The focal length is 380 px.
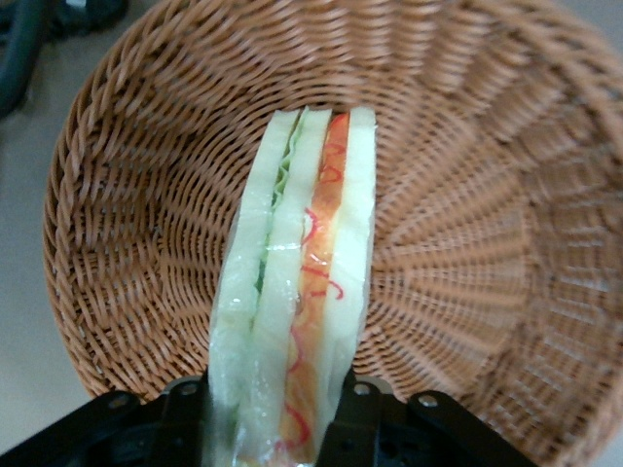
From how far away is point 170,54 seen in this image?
167 millimetres

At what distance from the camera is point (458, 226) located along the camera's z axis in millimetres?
202

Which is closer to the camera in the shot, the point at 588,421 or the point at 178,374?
the point at 588,421

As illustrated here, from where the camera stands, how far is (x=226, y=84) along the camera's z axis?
0.193 metres

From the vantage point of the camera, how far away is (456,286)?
0.210 meters

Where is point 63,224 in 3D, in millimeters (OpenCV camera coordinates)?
(-124, -7, 186)

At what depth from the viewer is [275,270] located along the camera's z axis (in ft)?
0.431

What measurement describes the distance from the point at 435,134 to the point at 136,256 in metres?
0.182

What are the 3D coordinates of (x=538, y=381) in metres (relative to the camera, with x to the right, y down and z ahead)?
(0.119, 0.076, 0.199)

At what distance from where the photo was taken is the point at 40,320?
263mm

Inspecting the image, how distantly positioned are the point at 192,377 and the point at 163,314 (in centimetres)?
12.2

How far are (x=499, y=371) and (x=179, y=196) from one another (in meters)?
0.210

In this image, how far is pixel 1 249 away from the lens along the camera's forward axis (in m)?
0.253

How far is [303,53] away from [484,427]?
17.3cm

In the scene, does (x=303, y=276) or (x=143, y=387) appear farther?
(x=143, y=387)

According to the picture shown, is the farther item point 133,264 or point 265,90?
point 133,264

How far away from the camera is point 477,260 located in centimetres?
20.5

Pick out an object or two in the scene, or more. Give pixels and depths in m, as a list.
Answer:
- basket weave [147,224]: 0.223 m
- sandwich [303,264]: 0.132 m
